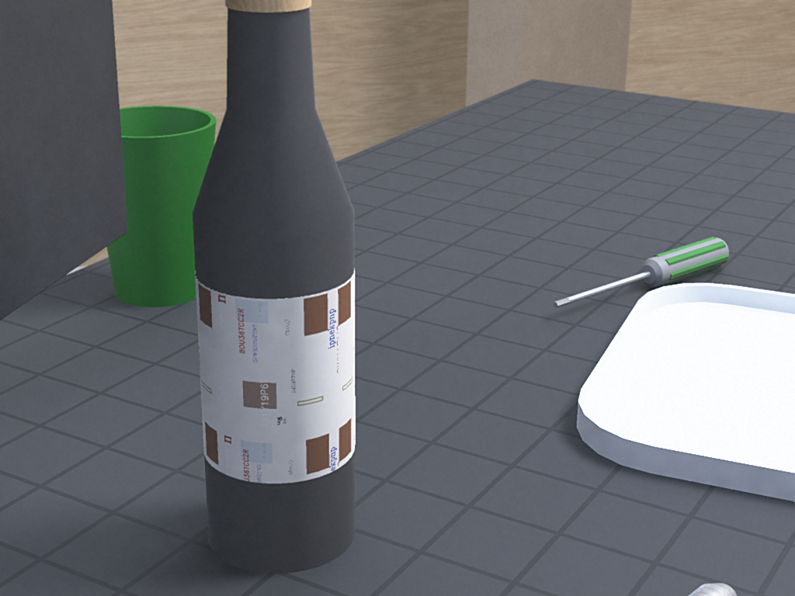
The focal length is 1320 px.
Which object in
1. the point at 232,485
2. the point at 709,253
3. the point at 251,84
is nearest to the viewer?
the point at 251,84

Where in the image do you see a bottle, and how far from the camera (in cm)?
(275, 307), 47.2 cm

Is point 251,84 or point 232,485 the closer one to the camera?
point 251,84

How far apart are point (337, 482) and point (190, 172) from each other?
283mm

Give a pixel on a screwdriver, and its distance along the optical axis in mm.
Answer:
(668, 267), 798 mm

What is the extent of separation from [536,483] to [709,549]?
8.3 cm

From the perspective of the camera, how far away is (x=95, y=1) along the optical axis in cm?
53.4

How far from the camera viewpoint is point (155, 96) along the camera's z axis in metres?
2.99

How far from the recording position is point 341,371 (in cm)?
49.7

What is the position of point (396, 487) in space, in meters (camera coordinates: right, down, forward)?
(-0.001, 0.083, 0.576)

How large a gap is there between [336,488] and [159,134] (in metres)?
0.35

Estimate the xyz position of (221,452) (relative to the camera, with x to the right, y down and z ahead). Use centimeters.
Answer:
(-6.7, 5.9, 50.3)

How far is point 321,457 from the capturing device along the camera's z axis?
1.646 ft

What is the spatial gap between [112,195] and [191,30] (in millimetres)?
2503

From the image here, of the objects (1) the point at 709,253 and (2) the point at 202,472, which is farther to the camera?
(1) the point at 709,253

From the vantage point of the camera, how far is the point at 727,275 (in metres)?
0.82

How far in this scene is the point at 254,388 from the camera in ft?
1.59

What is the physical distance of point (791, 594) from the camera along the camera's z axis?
1.654 ft

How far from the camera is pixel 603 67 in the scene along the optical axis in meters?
2.98
